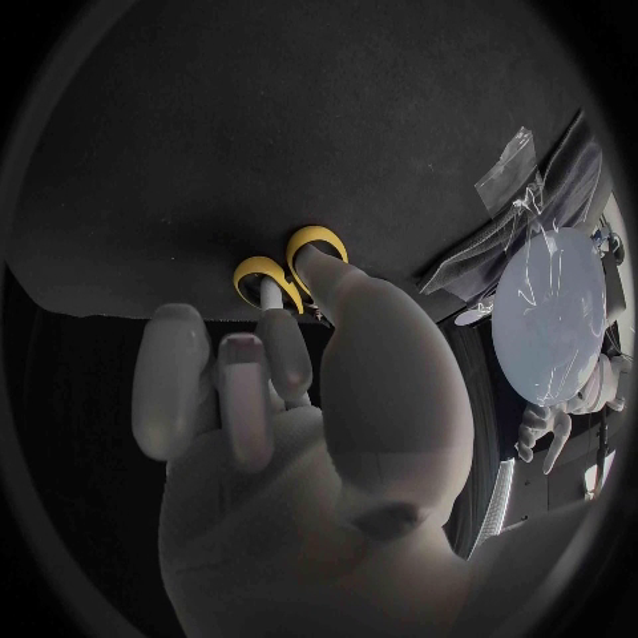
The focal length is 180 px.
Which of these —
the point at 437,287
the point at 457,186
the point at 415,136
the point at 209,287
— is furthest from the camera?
the point at 437,287

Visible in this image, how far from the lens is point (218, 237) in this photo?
99 mm

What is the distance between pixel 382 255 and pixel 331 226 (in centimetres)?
5.9

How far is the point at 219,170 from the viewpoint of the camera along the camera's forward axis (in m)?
0.07

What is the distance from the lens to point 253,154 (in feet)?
0.22

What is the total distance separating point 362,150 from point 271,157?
0.04 meters

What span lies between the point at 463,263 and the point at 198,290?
0.27 meters

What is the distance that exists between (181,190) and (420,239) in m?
0.17

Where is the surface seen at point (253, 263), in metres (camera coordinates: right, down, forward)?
(-0.042, -0.030, 0.117)

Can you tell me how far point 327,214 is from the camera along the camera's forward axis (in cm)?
10.4

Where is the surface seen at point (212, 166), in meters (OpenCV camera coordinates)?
(-0.048, -0.057, 0.064)

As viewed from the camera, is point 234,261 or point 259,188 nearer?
point 259,188

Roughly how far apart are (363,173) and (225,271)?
110 millimetres

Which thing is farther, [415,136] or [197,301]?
[197,301]

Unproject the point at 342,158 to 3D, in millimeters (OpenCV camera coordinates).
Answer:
(14, -63, 75)

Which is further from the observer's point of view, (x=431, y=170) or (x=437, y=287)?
(x=437, y=287)

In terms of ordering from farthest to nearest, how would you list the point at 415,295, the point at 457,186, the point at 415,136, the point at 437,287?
the point at 415,295
the point at 437,287
the point at 457,186
the point at 415,136

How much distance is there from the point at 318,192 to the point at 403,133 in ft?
0.17

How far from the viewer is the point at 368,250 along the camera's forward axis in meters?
0.14

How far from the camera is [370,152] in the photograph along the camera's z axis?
0.239 feet

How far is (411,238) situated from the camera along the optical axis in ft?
0.43

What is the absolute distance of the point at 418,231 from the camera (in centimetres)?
12.5

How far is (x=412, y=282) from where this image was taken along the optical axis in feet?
0.65
